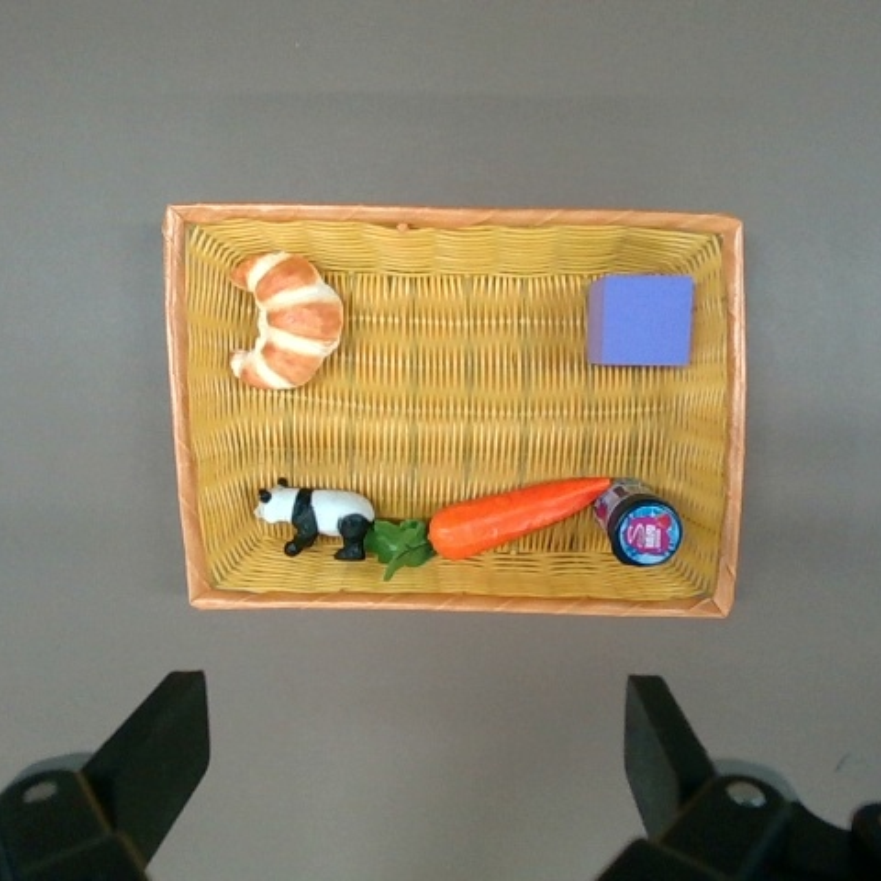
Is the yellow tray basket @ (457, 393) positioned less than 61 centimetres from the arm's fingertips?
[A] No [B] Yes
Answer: [B] Yes
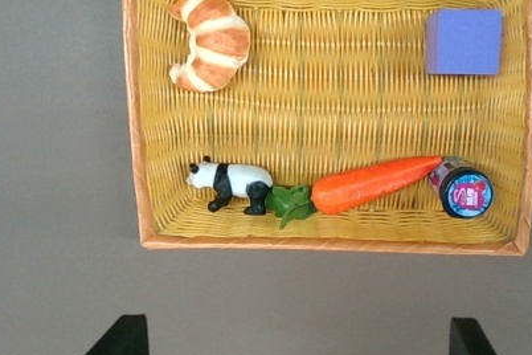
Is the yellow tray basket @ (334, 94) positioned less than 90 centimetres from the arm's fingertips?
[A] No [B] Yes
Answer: [B] Yes
